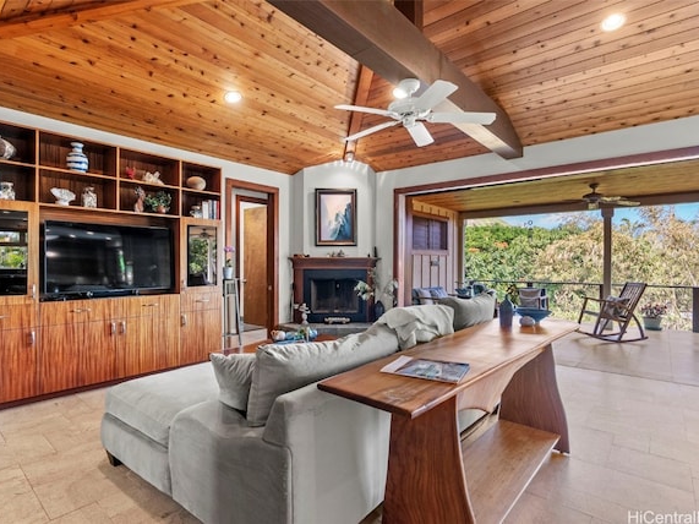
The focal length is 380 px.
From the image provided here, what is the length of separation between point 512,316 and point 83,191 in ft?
13.3

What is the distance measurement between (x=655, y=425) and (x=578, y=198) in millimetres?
5512

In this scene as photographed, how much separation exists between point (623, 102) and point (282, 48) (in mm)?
3298

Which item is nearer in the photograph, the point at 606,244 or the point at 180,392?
the point at 180,392

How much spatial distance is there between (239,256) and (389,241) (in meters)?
2.32

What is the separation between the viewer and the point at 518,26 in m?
3.15

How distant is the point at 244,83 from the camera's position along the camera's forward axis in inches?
145

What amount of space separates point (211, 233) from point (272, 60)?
6.73 feet

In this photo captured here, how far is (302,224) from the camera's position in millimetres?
5662

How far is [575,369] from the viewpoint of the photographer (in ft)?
14.0

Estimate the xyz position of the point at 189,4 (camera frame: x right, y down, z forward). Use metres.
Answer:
(-1.16, -1.85, 2.69)

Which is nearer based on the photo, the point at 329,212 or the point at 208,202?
the point at 208,202

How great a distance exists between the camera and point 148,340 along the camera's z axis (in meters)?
3.80

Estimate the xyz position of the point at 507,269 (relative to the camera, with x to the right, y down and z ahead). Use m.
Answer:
(3.75, 0.19, 9.17)

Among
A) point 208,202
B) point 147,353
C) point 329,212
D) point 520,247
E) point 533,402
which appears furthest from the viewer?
point 520,247

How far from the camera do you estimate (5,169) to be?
322cm

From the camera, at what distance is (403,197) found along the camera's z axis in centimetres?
582

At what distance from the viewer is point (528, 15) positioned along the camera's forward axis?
3040 millimetres

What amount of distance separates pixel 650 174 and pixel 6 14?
7147 mm

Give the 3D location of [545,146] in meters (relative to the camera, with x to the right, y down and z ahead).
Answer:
(2.29, -1.35, 4.53)

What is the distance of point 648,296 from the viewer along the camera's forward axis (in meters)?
7.46

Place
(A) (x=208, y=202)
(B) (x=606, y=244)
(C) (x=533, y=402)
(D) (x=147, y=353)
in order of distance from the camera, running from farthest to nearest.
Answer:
(B) (x=606, y=244) → (A) (x=208, y=202) → (D) (x=147, y=353) → (C) (x=533, y=402)

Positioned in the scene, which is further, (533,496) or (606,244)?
(606,244)
